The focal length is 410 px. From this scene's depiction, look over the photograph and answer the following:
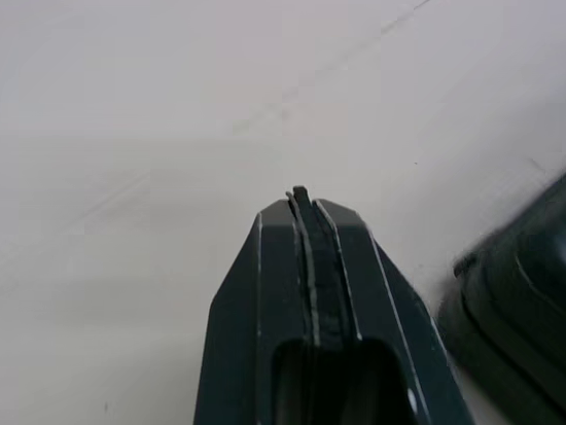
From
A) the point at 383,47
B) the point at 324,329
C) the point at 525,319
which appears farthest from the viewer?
the point at 383,47

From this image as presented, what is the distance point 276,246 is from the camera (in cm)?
6.7

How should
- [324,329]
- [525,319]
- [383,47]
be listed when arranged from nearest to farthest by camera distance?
[324,329] < [525,319] < [383,47]

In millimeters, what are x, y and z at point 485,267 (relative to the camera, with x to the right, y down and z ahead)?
(55, 15, 108)

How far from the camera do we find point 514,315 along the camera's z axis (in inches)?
3.94

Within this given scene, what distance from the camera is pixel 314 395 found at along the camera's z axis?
0.197ft

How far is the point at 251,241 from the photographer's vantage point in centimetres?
7.0

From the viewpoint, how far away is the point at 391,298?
0.060 metres

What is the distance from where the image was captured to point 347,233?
0.228 ft

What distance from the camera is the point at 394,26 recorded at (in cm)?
21.9

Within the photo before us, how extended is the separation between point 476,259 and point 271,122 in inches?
3.78

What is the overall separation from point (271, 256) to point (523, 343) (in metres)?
0.077

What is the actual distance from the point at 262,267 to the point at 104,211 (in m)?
0.102

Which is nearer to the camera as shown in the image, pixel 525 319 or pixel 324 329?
pixel 324 329

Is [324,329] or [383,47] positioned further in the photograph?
[383,47]

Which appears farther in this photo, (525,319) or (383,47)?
(383,47)

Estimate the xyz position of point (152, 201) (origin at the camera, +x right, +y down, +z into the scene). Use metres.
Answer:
(-0.048, -0.004, 0.147)

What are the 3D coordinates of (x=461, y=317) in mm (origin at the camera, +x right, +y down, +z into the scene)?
(50, 30, 113)

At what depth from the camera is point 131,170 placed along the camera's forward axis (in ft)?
0.513

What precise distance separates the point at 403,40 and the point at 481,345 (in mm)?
162

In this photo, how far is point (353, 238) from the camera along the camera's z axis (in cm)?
6.8
